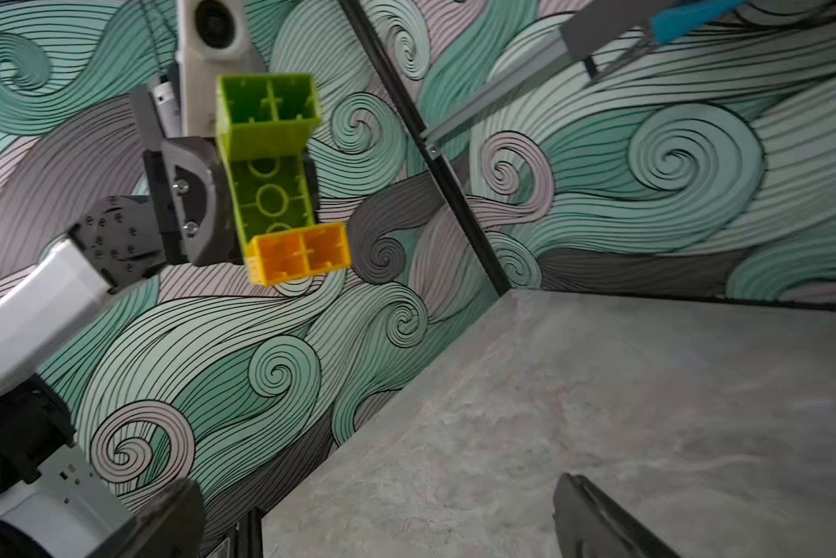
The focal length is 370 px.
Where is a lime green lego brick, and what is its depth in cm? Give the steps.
Location: (254, 118)
Opposite edges: (217, 119), (320, 114)
Size in pixels = sqrt((320 - 217)^2 + (119 - 114)^2) = 103 px
Real size: about 3.3 cm
Depth = focal length * real size / size in pixels = 370 * 3.3 / 103 = 11.9 cm
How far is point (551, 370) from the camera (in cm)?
54.4
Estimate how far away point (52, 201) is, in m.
0.639
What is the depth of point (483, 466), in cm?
48.4
